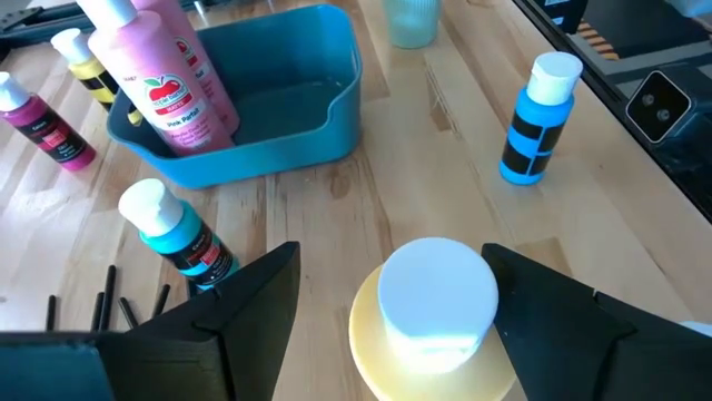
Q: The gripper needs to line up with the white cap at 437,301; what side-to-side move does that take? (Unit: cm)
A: right by 0.7 cm
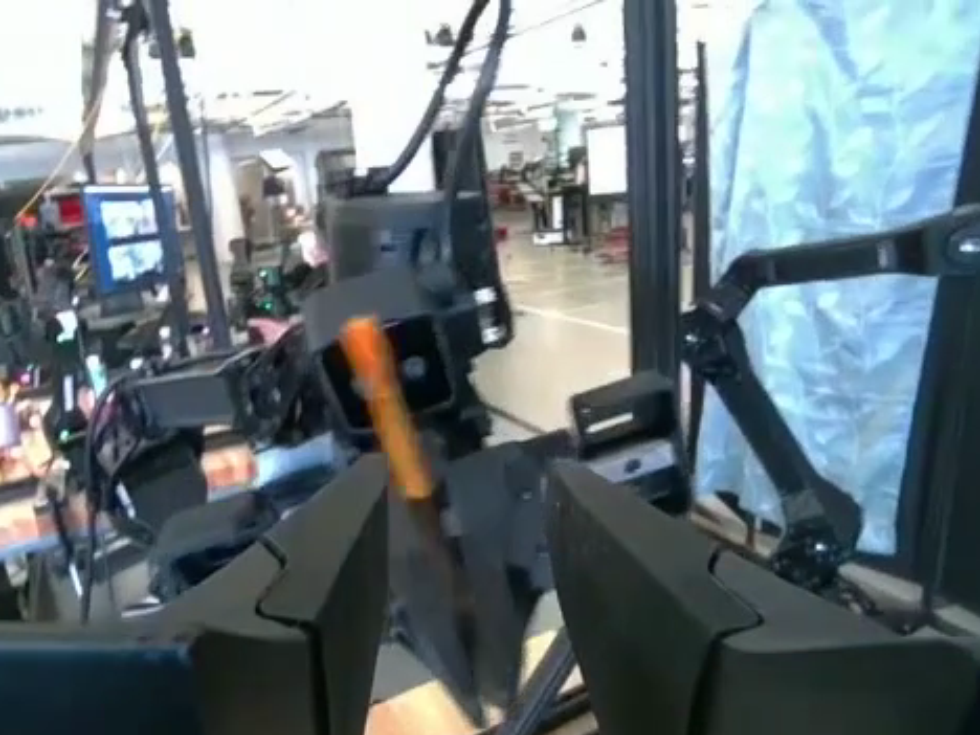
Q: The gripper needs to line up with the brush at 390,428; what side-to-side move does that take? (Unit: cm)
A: left by 1.7 cm
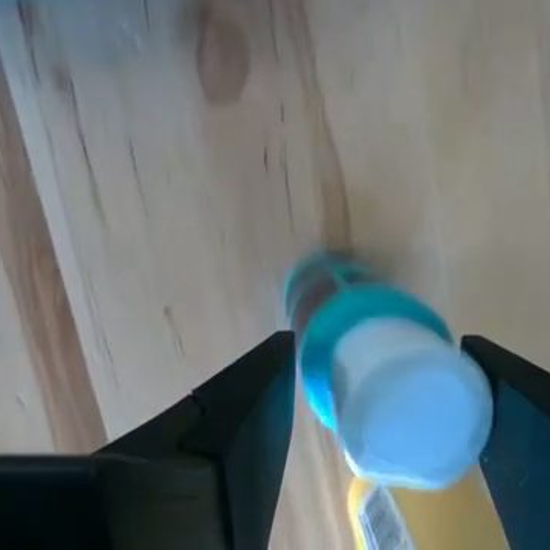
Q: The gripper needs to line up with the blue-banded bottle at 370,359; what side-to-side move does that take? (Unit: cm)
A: left by 0.4 cm
